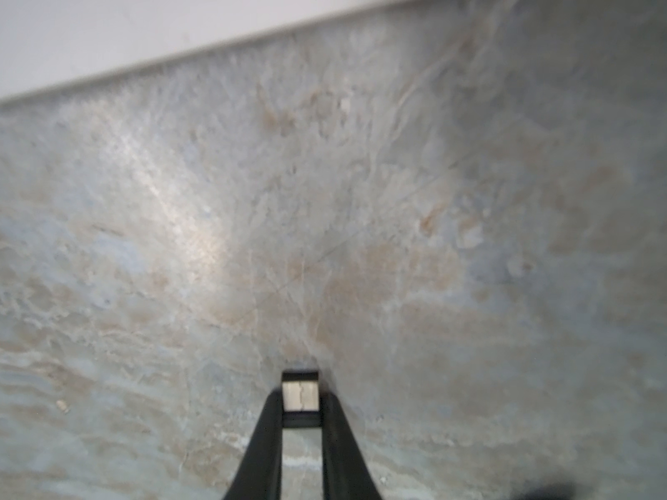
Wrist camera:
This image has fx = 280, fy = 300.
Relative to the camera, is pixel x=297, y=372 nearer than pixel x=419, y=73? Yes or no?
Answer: No.
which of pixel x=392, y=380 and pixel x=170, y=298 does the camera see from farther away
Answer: Pixel x=392, y=380.
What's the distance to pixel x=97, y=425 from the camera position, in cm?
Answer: 9.4 cm.
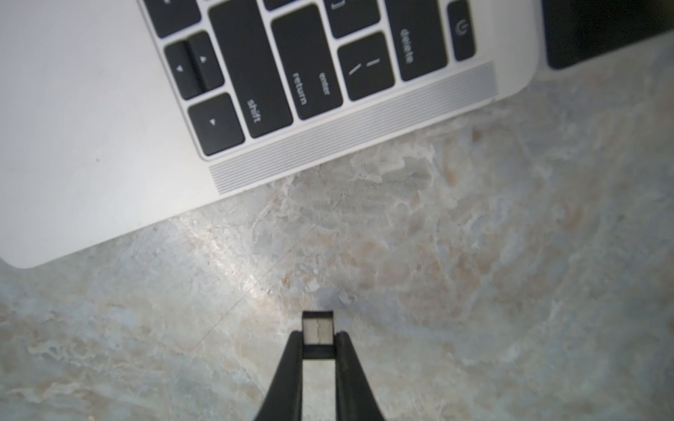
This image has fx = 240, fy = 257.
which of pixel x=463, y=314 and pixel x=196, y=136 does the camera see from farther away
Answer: Pixel x=463, y=314.
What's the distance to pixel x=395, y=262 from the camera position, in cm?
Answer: 10.8 cm.
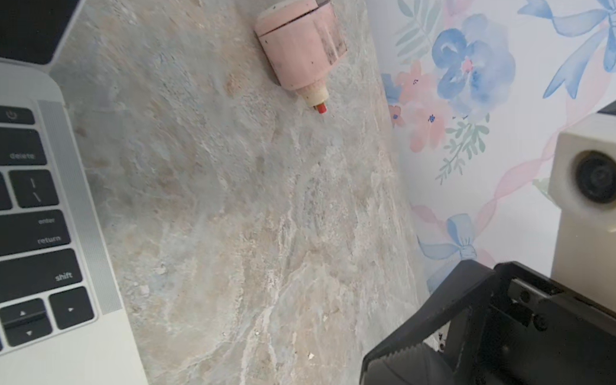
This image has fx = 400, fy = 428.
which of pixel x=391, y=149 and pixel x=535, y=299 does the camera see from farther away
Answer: Pixel x=391, y=149.
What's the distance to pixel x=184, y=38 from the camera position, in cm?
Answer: 34.5 cm.
